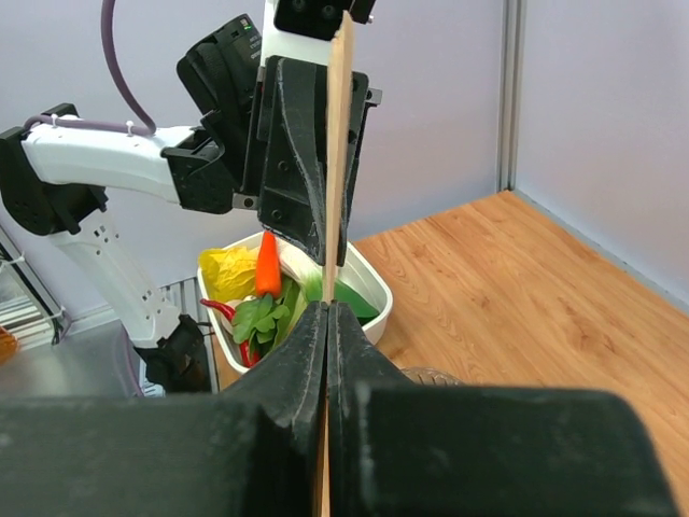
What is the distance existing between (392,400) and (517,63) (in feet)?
3.39

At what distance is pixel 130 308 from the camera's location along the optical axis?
590 millimetres

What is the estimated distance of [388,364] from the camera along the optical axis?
92 mm

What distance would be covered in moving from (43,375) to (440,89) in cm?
93.0

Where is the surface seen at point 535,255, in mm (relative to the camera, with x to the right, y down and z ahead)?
(354, -5, 869)

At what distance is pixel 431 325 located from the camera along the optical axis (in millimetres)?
773

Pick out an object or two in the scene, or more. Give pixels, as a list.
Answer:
- dripper [429,375]

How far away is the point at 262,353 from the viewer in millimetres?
718

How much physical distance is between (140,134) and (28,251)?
571 millimetres

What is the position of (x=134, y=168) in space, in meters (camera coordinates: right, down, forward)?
(-0.197, -0.084, 0.423)

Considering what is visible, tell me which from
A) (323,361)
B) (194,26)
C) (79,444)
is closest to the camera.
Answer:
(79,444)

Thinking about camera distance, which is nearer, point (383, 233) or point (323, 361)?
point (323, 361)

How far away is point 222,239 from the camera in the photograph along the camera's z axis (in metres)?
0.96

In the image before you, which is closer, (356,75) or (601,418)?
(601,418)

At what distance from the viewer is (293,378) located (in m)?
0.08

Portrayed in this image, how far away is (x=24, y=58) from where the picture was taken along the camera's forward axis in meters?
0.68

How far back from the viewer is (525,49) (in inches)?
35.28

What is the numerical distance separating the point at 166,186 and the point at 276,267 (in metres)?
0.41
